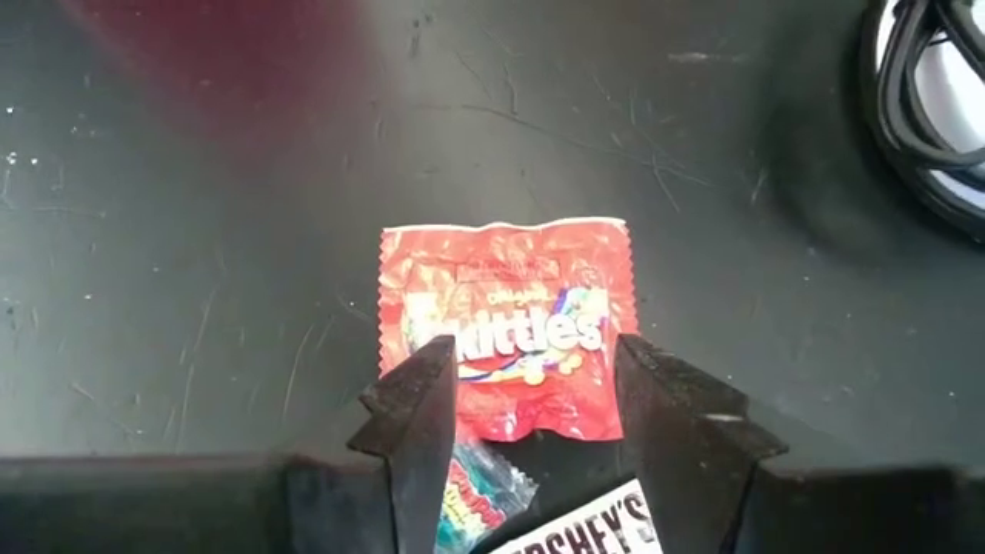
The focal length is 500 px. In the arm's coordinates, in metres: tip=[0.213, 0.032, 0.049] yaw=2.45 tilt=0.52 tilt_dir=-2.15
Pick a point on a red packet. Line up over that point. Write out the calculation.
Red packet: at (508, 325)
Going straight down, the gripper lands at: (536, 356)
Error right in the image ≈ -0.008 m
Error up in the image ≈ 0.010 m
Image right, in the arm's axes = (cos(yaw), sin(yaw)) = (cos(2.45), sin(2.45)) = (-0.770, 0.638)
Image up, in the arm's axes = (-sin(yaw), cos(yaw)) = (-0.638, -0.770)
Move = error right × image right + error up × image up = -0.008 × (-0.770, 0.638) + 0.010 × (-0.638, -0.770) = (0.000, -0.013) m
Goal = tip + move = (0.213, 0.032) + (0.000, -0.013) = (0.213, 0.019) m
Distance to move = √(0.000² + (-0.013)²) = 0.013 m
Lined up to begin with (within 0.02 m)? 0.013 < 0.02, so yes
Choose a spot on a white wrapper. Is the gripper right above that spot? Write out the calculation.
White wrapper: at (593, 528)
Going straight down, the gripper lands at: (536, 356)
Error right in the image ≈ 0.018 m
Error up in the image ≈ -0.054 m
Image right, in the arm's axes = (cos(yaw), sin(yaw)) = (cos(2.45), sin(2.45)) = (-0.770, 0.638)
Image up, in the arm's axes = (-sin(yaw), cos(yaw)) = (-0.638, -0.770)
Move = error right × image right + error up × image up = 0.018 × (-0.770, 0.638) + (-0.054) × (-0.638, -0.770) = (0.021, 0.053) m
Goal = tip + move = (0.213, 0.032) + (0.021, 0.053) = (0.234, 0.085) m
Distance to move = √(0.021² + 0.053²) = 0.057 m
Lined up (within 0.02 m)? 0.057 ≥ 0.02, so no
